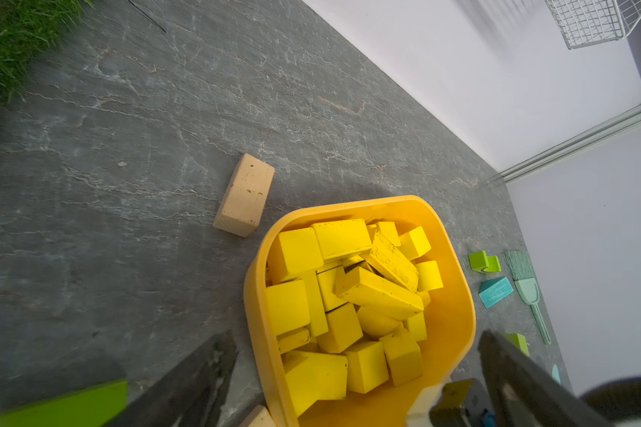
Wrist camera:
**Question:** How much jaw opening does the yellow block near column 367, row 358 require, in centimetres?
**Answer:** Just about 3.6 centimetres.

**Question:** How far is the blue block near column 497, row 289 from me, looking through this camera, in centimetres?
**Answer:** Close to 44.3 centimetres.

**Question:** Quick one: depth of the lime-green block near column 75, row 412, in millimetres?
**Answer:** I'd estimate 118 millimetres.

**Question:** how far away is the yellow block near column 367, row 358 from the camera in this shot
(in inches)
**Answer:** 8.7 inches.

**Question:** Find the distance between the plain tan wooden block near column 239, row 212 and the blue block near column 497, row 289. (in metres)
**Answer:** Around 0.443 metres.

